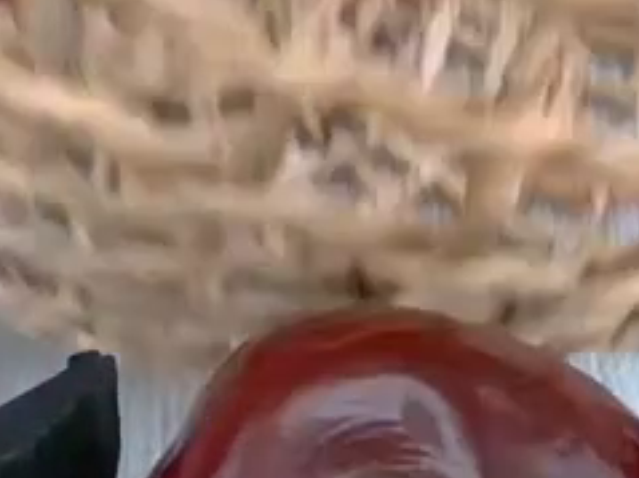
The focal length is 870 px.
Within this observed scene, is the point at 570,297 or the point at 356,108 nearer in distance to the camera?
the point at 356,108

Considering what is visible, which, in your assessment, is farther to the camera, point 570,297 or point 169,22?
point 570,297

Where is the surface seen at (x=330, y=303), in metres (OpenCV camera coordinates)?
(0.002, 0.009, 0.127)

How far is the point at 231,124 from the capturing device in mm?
99

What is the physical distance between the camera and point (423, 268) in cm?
11.7

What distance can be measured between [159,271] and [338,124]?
0.04 meters

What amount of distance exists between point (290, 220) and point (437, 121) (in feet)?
0.08

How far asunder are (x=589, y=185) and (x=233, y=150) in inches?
1.72

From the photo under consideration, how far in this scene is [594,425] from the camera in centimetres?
8.5

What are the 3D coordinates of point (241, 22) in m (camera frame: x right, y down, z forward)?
(-0.008, -0.023, 0.091)

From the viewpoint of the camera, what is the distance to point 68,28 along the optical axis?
96 millimetres

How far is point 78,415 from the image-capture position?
89 millimetres

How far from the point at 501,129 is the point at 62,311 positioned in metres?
0.09

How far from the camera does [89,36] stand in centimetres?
9.6

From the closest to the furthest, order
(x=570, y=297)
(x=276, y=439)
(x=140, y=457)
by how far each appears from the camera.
(x=276, y=439) < (x=570, y=297) < (x=140, y=457)

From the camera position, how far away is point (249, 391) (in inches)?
3.35

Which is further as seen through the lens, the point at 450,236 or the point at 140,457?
the point at 140,457

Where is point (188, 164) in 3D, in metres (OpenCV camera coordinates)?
(-0.016, -0.009, 0.104)

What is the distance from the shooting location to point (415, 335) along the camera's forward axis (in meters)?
0.09

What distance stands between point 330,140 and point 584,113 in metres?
0.03

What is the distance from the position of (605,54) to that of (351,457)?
0.05 meters

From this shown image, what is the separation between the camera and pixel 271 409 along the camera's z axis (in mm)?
82

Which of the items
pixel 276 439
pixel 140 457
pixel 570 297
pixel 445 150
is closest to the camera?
pixel 276 439
